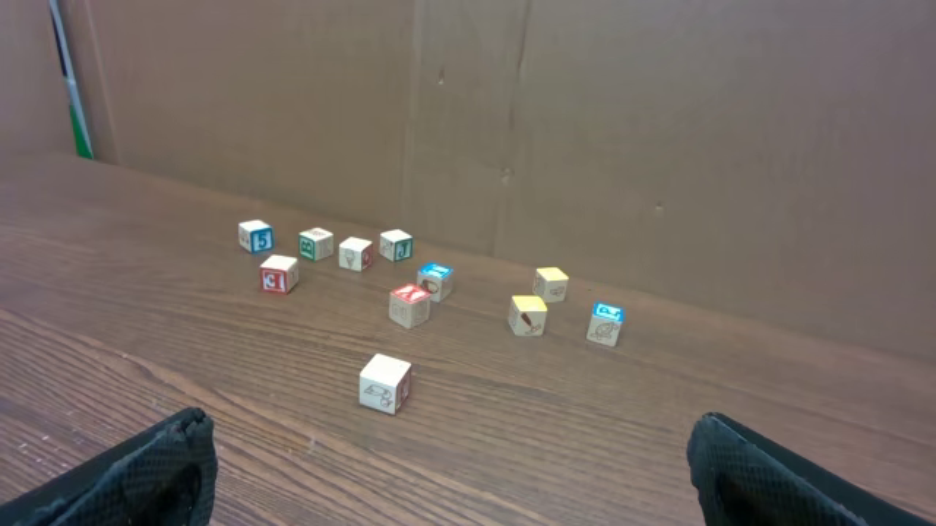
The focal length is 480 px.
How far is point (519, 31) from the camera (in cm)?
55.3
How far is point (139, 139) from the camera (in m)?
0.892
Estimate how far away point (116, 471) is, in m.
0.067
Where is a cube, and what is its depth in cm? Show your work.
Position in the image: (382, 389)
Edge pixels: (376, 410), (391, 358)
Size in pixels = sqrt((391 - 376)^2 + (410 - 358)^2) = 54 px
Actual size: about 4.0 cm
Depth = focal length * actual size / size in pixels = 480 * 4.0 / 54 = 35.6 cm
